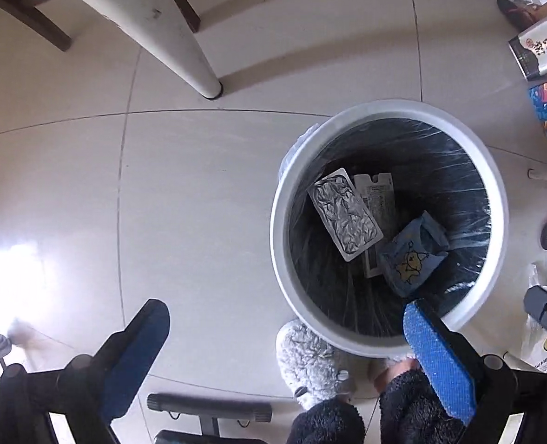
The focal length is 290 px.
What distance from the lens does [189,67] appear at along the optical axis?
1.117 feet

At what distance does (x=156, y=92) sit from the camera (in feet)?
1.663

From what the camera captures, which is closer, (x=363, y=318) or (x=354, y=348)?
(x=354, y=348)

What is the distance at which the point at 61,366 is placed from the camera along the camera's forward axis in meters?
0.608

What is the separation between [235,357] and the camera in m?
0.554

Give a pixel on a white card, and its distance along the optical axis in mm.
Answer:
(380, 201), 388 mm

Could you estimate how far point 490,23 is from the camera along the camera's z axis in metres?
0.425

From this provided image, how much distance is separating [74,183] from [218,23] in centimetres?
48.1

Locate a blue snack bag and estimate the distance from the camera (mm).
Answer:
(411, 259), 326 mm

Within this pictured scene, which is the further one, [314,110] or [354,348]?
[314,110]

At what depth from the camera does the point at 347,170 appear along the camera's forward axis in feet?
1.279

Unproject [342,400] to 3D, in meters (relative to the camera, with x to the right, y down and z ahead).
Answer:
(0.125, 0.333, 0.442)

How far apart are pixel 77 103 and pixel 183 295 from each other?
52.3cm

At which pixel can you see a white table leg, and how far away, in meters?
(171, 38), 0.258 meters

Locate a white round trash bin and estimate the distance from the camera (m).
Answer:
(497, 201), 0.230 m

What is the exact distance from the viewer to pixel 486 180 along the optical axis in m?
0.233

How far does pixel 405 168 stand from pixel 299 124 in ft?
0.733

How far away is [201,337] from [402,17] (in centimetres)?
82.0

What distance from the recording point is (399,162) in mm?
346

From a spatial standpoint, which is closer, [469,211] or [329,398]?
[469,211]

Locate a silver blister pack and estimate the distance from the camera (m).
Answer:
[345,213], 0.372 m

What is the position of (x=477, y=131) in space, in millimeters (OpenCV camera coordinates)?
(435, -194, 469)
